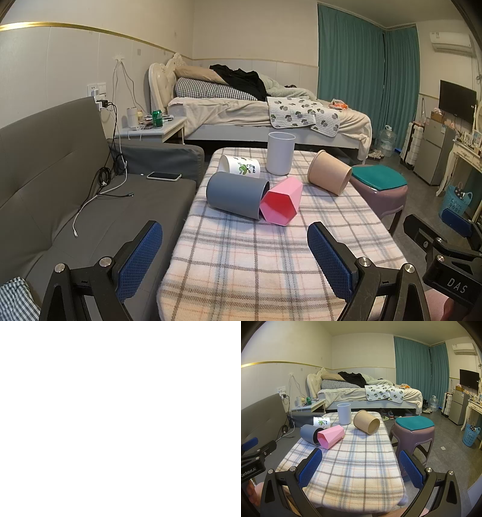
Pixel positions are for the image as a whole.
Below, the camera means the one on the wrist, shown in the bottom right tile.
More than 200 millimeters wide: is that true of the tan paper cup at x=366, y=422? -> no
Jaw opening for the tall white cylindrical cup at x=344, y=414 (millimetres)? -> 67 millimeters
Along its longest axis, how long is the tan paper cup at x=366, y=422 (millimetres)? -> 117 millimeters
Calculate the distance from the pink hexagonal plastic cup at x=330, y=436 to the grey cylindrical cup at x=309, y=433. In millimetres, please. -> 82 millimeters
which of the plaid-clothed low table at x=355, y=471 and the tall white cylindrical cup at x=344, y=414 does the camera see from farther away -> the tall white cylindrical cup
Find the distance between the tan paper cup at x=366, y=422 and the camera. In millimetres, please. -> 362 millimeters
